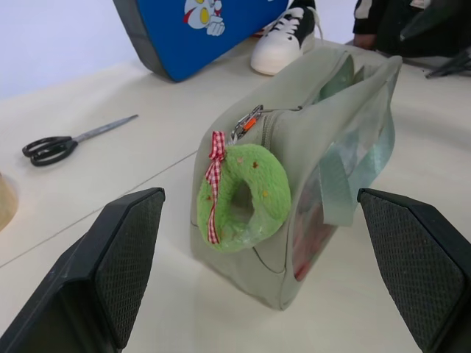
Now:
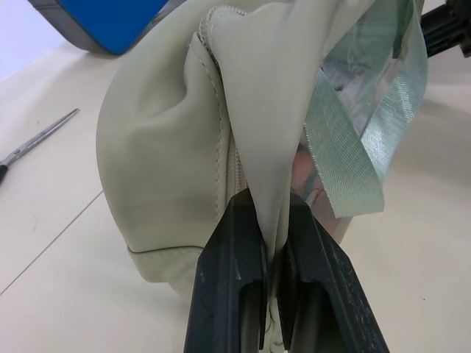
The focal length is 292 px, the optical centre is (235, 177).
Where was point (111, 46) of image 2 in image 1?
[173, 74]
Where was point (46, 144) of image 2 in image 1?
[109, 134]
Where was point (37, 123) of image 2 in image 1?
[104, 117]
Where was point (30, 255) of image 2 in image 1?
[89, 208]
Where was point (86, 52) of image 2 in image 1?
[151, 72]
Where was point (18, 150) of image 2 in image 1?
[88, 133]
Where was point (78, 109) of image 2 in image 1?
[137, 115]
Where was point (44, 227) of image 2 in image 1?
[102, 192]
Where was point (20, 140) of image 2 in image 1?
[89, 126]
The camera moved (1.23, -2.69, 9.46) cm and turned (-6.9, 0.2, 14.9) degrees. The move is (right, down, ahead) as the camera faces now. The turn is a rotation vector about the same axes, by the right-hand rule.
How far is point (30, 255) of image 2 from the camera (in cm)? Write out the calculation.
Same point in image 1: (89, 208)
Lens distortion: small
Without the rotation = (89, 208) rotated by (6.9, -0.2, -14.9) degrees = (98, 209)
Disparity in x = 98 - 30 = 68 px
Pixels from centre = 98 - 235 = -137 px
Depth = (focal length * move right - pixels from centre * move ahead) / disparity = (292 * 1.23 - (-137) * 9.46) / 68 = (359.16 - (-1296.02)) / 68 = 1655.18 / 68 = 24.3 cm
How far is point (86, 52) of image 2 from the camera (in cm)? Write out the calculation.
Same point in image 1: (151, 72)
Lens distortion: small
Without the rotation = (151, 72) rotated by (6.9, -0.2, -14.9) degrees = (116, 58)
Disparity in x = 116 - 86 = 30 px
Pixels from centre = 116 - 235 = -119 px
Depth = (focal length * move right - pixels from centre * move ahead) / disparity = (292 * 1.23 - (-119) * 9.46) / 30 = (359.16 - (-1125.74)) / 30 = 1484.9 / 30 = 49.5 cm
